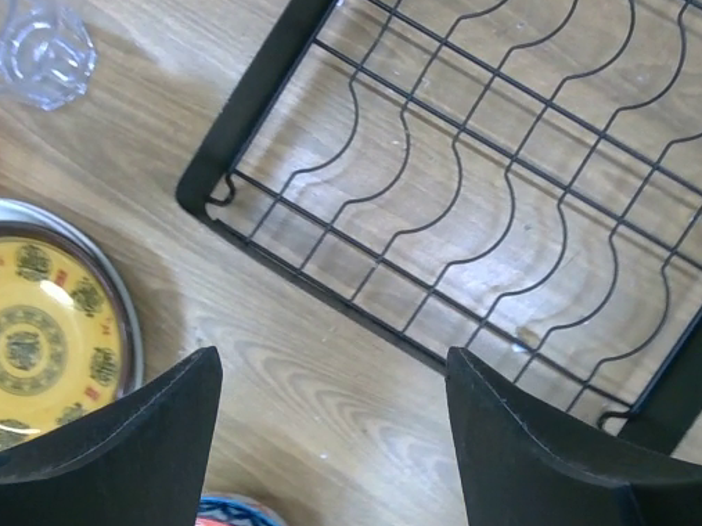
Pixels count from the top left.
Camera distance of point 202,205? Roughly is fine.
Estimated at 0.32 metres.

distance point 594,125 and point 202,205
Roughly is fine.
roughly 0.24 metres

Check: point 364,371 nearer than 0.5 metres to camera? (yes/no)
Yes

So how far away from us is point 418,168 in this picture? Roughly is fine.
It's 0.34 metres away.

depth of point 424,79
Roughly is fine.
It's roughly 0.34 metres from the lens.

